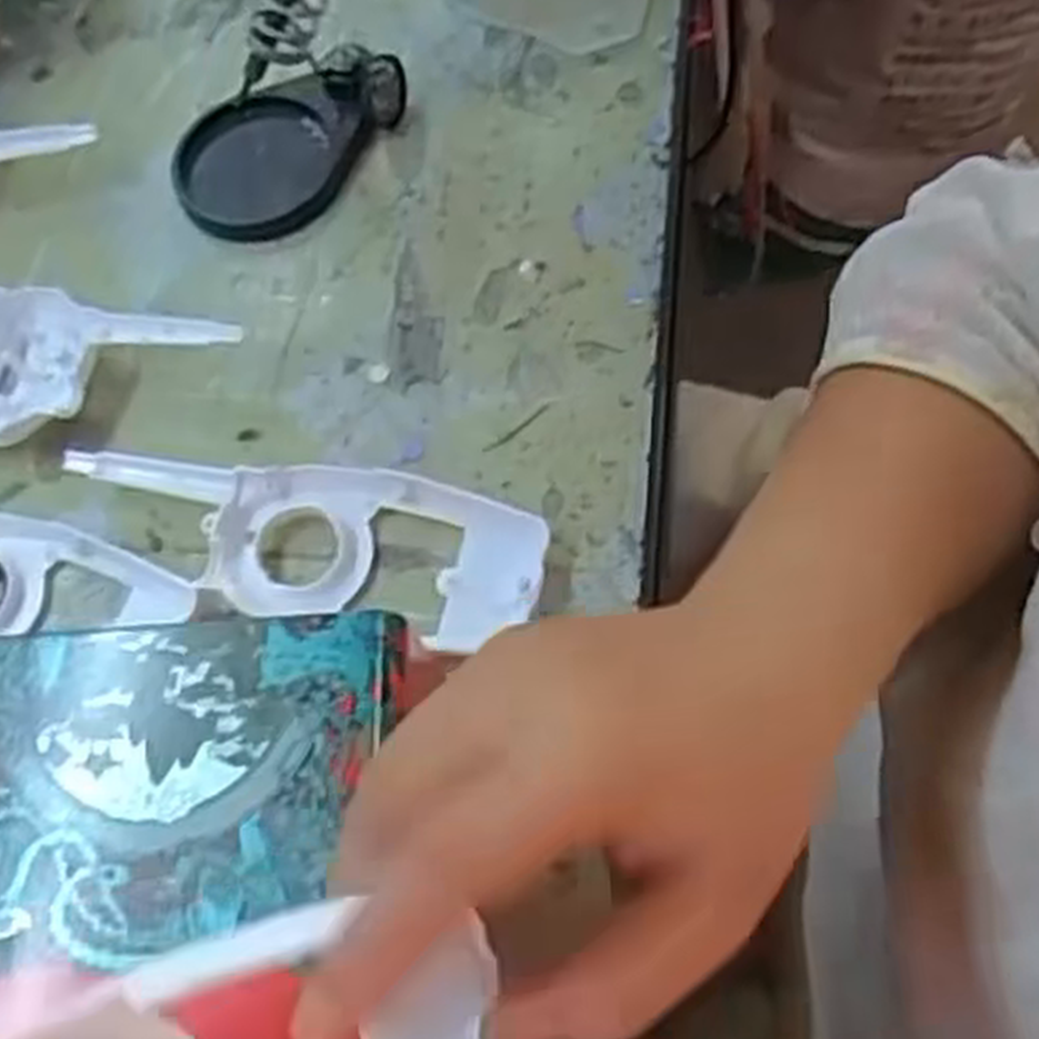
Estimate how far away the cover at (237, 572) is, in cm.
41.5
